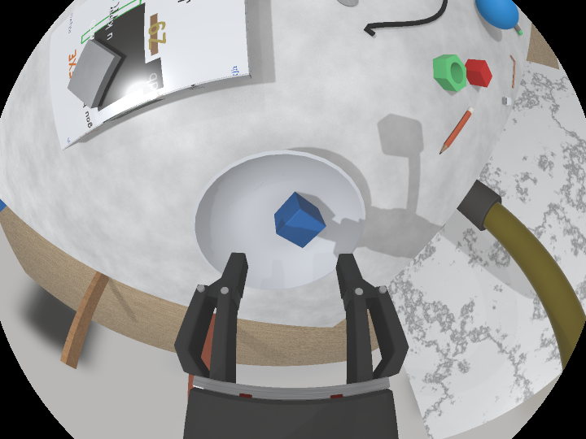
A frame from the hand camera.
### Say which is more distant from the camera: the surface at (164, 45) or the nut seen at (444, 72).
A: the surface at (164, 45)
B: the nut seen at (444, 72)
B

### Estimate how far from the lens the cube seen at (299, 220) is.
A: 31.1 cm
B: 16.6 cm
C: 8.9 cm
B

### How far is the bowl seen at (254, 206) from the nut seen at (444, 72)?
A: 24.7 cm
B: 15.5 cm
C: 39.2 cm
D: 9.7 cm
A

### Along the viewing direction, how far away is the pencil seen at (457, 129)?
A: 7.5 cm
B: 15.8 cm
B

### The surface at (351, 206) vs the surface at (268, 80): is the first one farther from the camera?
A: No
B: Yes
B

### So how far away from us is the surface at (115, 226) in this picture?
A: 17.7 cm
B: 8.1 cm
A

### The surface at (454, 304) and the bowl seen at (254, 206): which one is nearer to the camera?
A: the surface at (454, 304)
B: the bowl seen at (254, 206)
B

